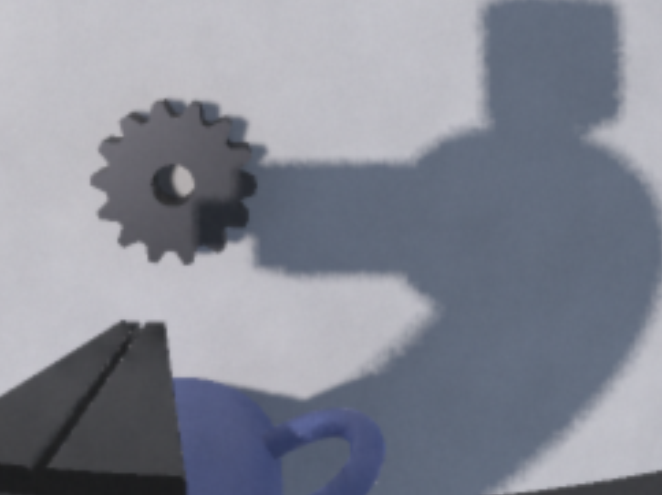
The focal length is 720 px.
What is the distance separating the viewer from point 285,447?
227 millimetres

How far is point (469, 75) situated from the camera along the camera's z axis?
223 mm

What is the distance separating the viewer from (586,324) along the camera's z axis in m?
0.25

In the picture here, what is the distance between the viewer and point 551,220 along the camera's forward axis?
0.24 metres

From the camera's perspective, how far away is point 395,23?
0.707 ft

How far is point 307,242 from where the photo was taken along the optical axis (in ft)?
0.76

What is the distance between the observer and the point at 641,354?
0.26 metres

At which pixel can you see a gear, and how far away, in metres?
(162, 209), 0.210 metres

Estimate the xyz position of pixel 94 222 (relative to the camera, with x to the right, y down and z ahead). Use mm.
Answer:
(-76, -7, 223)

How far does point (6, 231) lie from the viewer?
221 mm
